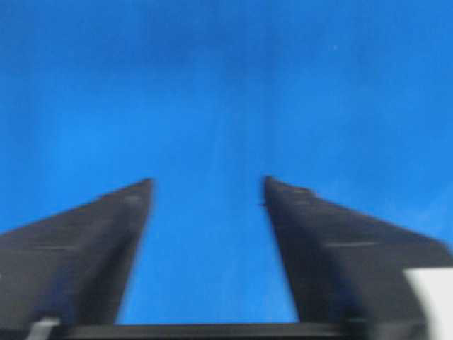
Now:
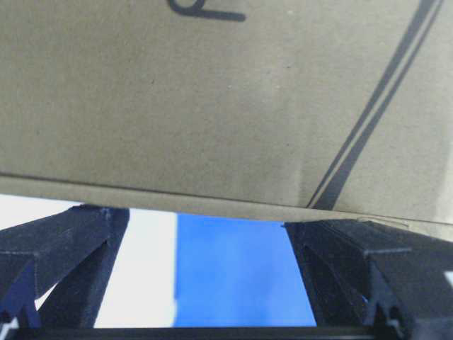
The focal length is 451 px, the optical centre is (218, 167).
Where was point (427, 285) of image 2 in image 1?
on the gripper
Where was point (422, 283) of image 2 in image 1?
on the gripper
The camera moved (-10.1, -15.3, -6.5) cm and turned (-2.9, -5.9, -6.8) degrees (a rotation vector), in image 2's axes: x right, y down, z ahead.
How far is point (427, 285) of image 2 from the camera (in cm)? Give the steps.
Same point in image 1: it moves with the camera, so can't triangulate
Depth ≈ 7.9 cm
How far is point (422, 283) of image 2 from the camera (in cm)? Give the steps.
Same point in image 1: it moves with the camera, so can't triangulate
Depth ≈ 8.0 cm
